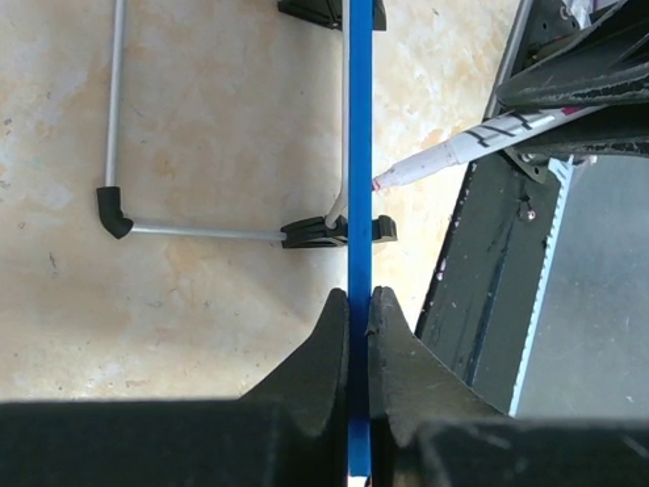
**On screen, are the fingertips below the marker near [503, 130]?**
Yes

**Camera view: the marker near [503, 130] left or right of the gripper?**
Right

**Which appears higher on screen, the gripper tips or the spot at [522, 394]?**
The gripper tips

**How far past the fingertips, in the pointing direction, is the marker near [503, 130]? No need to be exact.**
Approximately 6 cm

